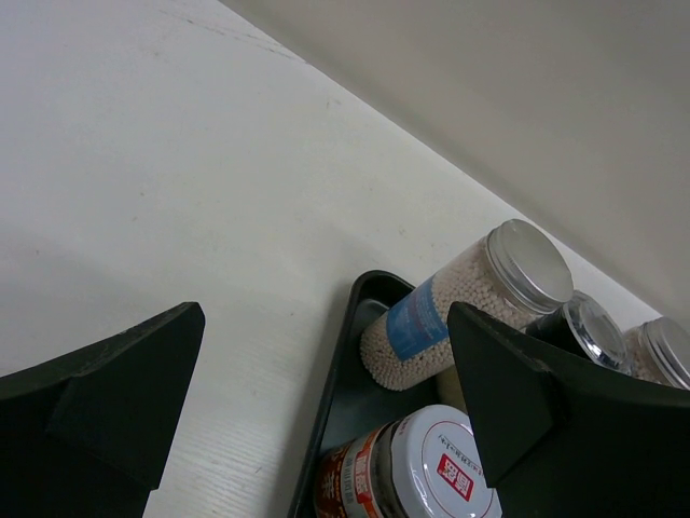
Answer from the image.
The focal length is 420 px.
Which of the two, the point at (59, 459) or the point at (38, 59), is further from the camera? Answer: the point at (38, 59)
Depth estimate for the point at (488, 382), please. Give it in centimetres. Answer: 11.1 centimetres
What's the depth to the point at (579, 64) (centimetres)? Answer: 51.7 centimetres
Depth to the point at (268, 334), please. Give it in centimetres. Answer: 29.8 centimetres
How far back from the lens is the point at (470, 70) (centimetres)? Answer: 54.9 centimetres
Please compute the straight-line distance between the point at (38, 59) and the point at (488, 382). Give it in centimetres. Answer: 39.5 centimetres
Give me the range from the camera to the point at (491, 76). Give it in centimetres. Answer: 54.8 centimetres
